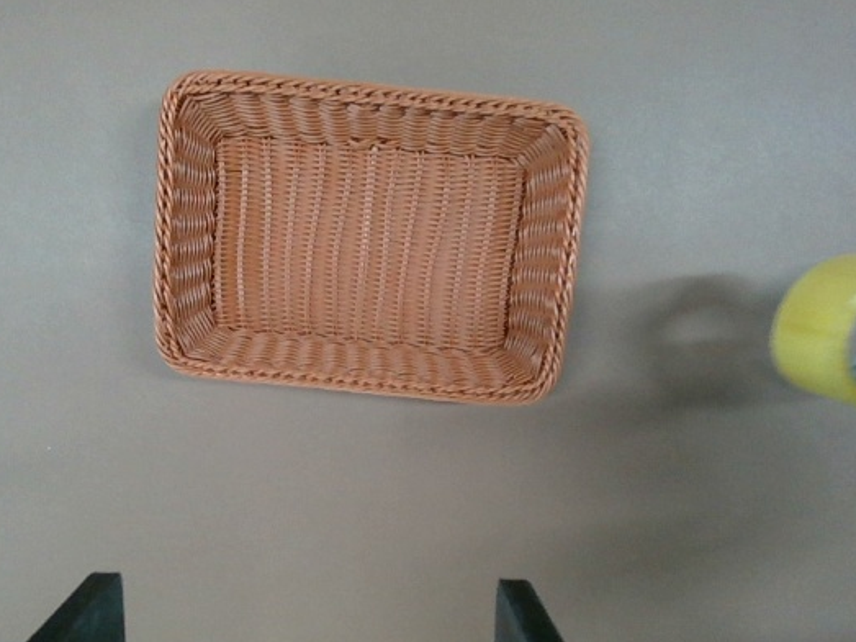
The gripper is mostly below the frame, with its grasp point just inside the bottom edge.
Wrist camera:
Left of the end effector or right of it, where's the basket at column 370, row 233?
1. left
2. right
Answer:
2.
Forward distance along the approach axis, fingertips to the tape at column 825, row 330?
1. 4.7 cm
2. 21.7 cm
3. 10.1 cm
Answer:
2.
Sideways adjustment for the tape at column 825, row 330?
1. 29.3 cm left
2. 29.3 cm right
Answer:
2.
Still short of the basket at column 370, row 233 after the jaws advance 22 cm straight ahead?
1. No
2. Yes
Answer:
2.
